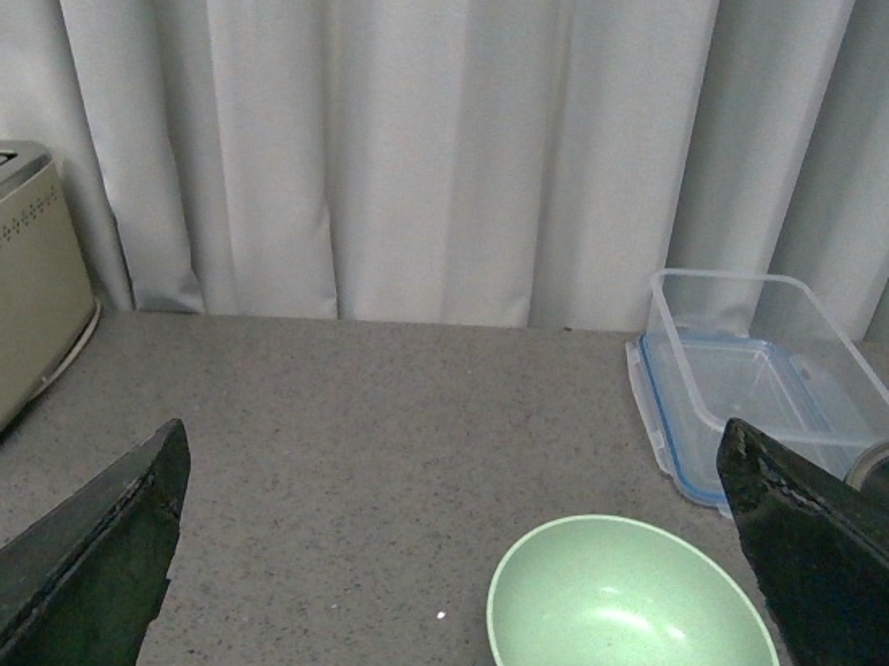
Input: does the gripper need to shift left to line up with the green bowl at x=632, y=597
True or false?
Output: False
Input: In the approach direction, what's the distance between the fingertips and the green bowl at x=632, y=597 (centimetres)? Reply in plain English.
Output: Moving straight along its axis, the tool tip reaches the level of the green bowl at x=632, y=597 after 15.4 centimetres.
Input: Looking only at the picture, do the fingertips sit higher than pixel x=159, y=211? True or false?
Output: False.
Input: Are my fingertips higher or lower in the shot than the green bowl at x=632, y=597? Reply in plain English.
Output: The fingertips are higher in the shot.
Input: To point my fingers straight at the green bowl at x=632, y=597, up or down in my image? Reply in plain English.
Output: Judging by the wrist camera, the tool tip reaches alignment with the green bowl at x=632, y=597 by moving down.
